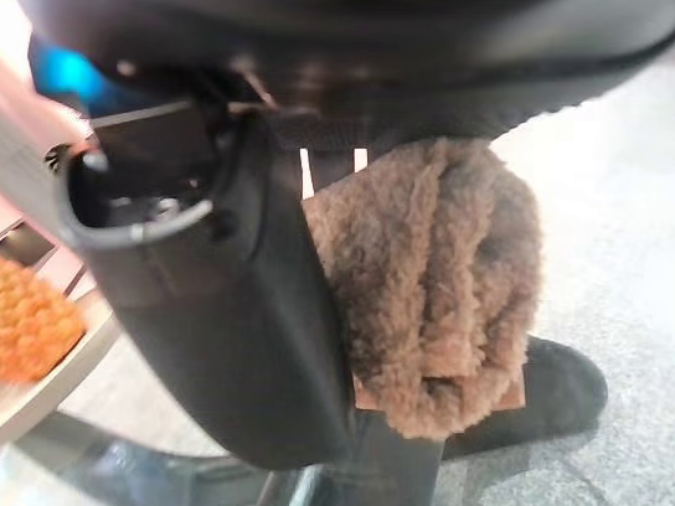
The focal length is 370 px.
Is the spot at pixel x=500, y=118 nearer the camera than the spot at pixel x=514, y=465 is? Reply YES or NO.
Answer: YES.
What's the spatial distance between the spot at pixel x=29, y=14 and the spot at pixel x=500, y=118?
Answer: 7.1 cm.
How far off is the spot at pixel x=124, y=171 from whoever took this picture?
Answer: 5.7 cm.
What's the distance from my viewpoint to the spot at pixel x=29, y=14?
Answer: 4.8 cm.
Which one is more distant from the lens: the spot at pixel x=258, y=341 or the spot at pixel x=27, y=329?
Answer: The spot at pixel x=27, y=329.
